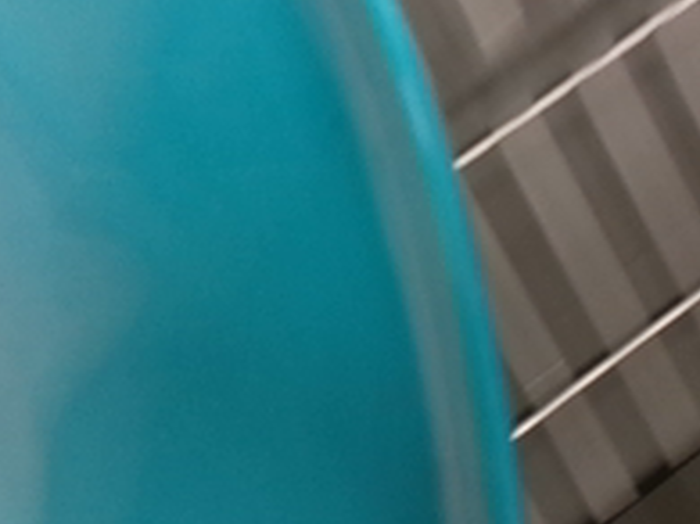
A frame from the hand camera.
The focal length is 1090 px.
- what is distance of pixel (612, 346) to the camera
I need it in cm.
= 37
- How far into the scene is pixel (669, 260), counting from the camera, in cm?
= 37
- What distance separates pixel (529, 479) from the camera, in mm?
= 371
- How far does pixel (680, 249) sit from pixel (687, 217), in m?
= 0.01
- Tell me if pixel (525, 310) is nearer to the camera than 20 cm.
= no
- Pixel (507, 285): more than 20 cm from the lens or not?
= yes
